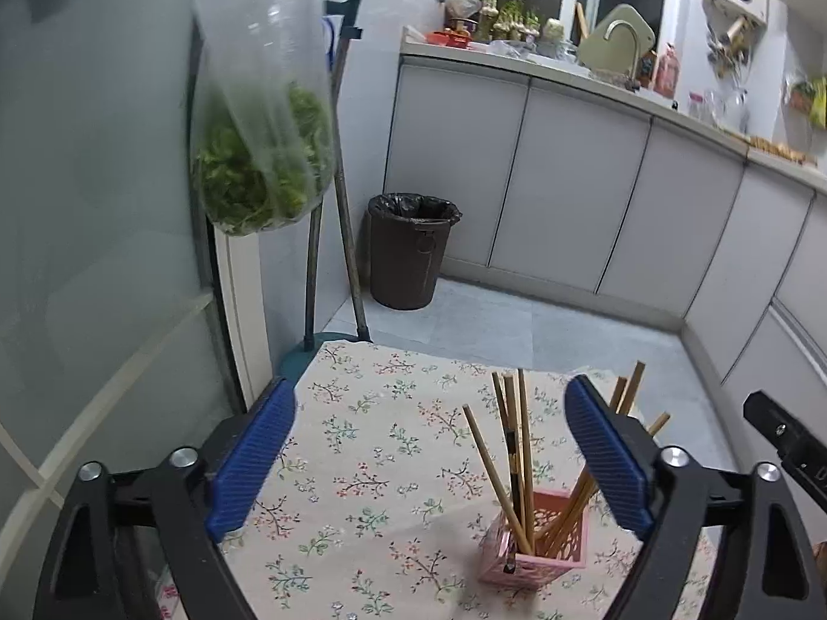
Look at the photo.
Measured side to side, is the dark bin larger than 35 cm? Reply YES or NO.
NO
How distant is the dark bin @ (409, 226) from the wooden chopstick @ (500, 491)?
approx. 81.8 cm
